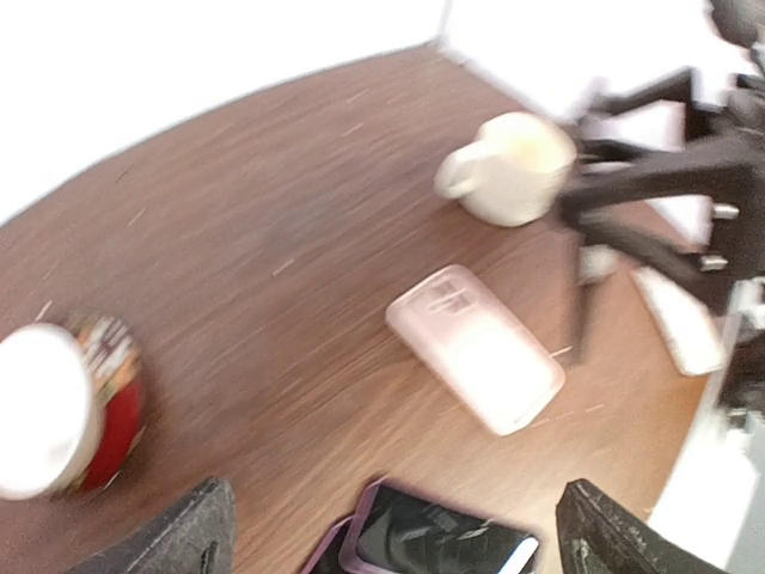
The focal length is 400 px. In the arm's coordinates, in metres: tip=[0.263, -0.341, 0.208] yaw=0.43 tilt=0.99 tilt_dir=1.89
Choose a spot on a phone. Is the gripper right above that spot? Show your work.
Phone: pixel (402, 532)
Going straight down, the gripper lands at: (352, 517)
Gap right in the picture ≈ 0.034 m
Gap up in the picture ≈ -0.011 m
Picture right, in the arm's axes = (cos(yaw), sin(yaw)) = (cos(0.43), sin(0.43)) = (0.909, 0.417)
Picture up, in the arm's axes = (-sin(yaw), cos(yaw)) = (-0.417, 0.909)
Move = gap right · picture right + gap up · picture up = 0.034 · (0.909, 0.417) + (-0.011) · (-0.417, 0.909) = (0.035, 0.004) m
Goal = tip + move = (0.263, -0.341) + (0.035, 0.004) = (0.298, -0.337) m
Length of the move = √(0.035² + 0.004²) = 0.035 m
Lined up (within 0.02 m)? 0.035 ≥ 0.02, so no
